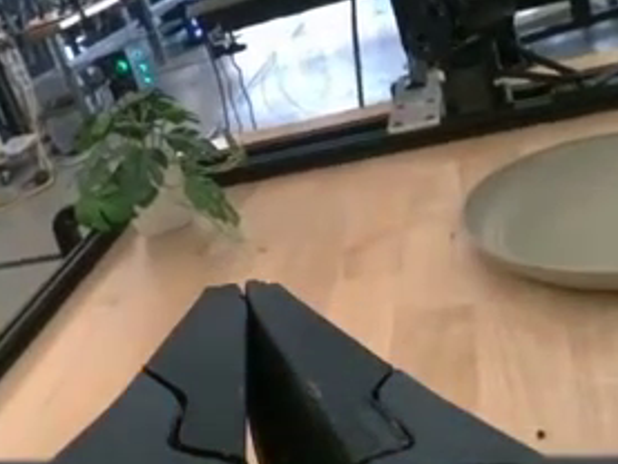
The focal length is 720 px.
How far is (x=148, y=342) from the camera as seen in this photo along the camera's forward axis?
0.544m

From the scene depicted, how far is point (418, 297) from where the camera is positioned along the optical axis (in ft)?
1.669

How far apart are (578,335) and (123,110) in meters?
0.470

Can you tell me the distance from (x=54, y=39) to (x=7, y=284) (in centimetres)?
221.2

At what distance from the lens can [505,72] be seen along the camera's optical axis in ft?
2.424

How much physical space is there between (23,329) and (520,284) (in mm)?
393

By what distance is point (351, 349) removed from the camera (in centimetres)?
8.5

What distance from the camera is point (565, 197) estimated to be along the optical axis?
1.858 feet

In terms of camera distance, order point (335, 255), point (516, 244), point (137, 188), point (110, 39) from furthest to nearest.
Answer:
1. point (110, 39)
2. point (137, 188)
3. point (335, 255)
4. point (516, 244)

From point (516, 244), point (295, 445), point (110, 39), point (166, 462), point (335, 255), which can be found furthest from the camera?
point (110, 39)

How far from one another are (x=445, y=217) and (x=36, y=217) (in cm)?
334.5

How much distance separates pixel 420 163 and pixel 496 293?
0.248m

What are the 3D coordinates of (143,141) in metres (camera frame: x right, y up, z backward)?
(-0.162, 0.088, -0.689)

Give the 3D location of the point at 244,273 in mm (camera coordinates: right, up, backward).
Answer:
(-56, -34, -608)

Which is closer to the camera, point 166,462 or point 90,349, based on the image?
point 166,462

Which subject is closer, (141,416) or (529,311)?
(141,416)

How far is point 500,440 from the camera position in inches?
2.63

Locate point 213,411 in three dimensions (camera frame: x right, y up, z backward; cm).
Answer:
(-0.9, -1.7, -6.8)

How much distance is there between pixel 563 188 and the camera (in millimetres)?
573

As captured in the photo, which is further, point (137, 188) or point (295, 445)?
point (137, 188)

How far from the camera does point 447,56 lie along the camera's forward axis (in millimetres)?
713

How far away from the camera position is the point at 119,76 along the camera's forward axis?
4.560 m

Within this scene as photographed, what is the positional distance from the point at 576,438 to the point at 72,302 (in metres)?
0.432
